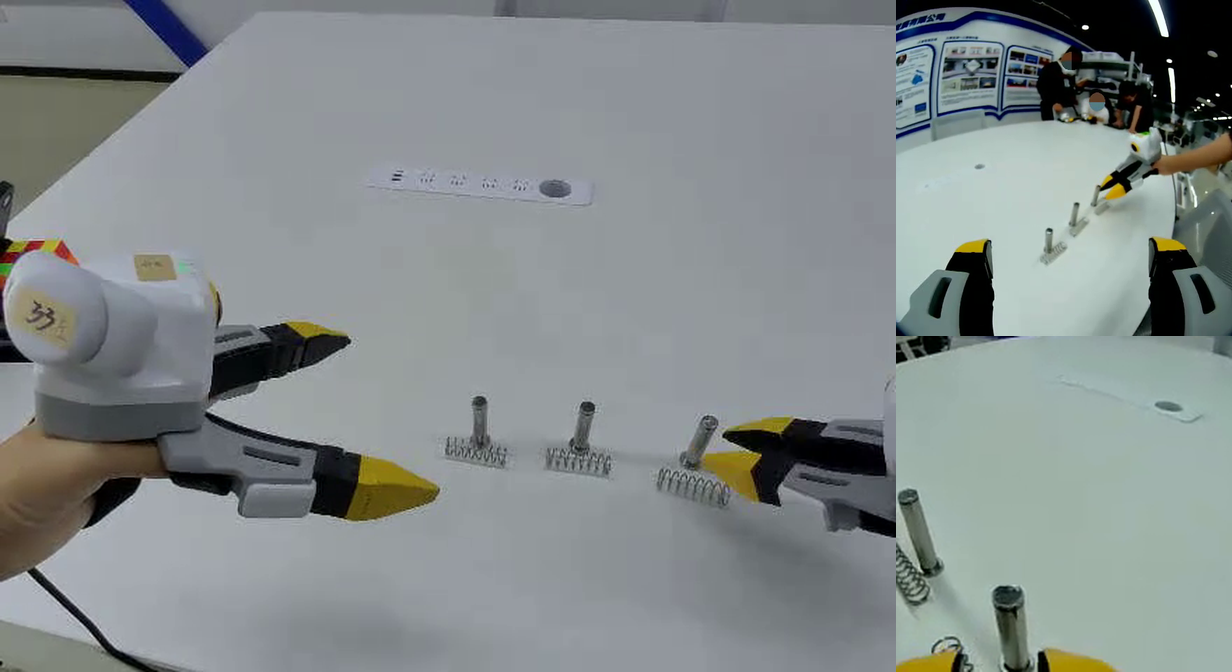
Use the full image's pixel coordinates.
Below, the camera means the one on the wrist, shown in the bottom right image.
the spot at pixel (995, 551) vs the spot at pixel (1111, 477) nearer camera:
the spot at pixel (995, 551)
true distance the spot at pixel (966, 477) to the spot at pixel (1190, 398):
0.372 m
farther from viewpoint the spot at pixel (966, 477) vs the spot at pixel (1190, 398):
the spot at pixel (1190, 398)
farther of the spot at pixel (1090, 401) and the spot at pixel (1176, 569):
the spot at pixel (1090, 401)
